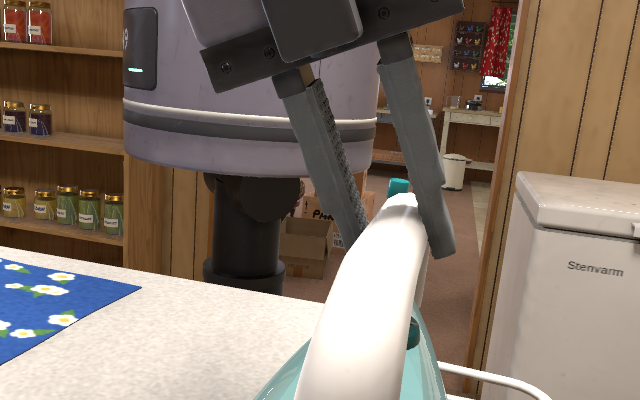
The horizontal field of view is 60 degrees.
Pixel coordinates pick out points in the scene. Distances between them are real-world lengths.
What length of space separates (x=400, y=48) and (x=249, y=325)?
287mm

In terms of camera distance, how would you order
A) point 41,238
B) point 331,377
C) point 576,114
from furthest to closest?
point 41,238 > point 576,114 > point 331,377

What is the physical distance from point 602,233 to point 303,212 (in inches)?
95.57

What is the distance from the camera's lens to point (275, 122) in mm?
607

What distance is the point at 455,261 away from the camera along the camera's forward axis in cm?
355.2

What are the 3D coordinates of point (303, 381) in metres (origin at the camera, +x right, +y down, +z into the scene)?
(-0.005, 0.058, 0.177)

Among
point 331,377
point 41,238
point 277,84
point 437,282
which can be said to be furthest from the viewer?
point 437,282

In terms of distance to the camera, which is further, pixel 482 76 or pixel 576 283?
pixel 482 76

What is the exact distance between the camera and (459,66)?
21.458ft

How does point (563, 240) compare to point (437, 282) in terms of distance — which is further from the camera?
point (437, 282)

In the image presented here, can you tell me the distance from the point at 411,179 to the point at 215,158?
39.3 centimetres

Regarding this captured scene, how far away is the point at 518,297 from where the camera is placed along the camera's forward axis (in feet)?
4.441

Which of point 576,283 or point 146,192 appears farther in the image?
point 146,192

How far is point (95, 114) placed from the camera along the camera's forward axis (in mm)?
2167

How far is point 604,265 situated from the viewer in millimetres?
1230

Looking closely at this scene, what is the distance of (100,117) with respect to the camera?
2164 millimetres

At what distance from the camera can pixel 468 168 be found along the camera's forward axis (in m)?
6.749

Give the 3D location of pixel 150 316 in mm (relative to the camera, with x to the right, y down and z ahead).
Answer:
(-138, 95, 450)

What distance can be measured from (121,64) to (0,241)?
38.89 inches

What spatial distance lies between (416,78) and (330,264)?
10.118 feet

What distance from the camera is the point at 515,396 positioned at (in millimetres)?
1338

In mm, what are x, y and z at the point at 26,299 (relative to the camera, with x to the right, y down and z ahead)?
(-244, 83, 459)

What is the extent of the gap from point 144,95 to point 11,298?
276mm
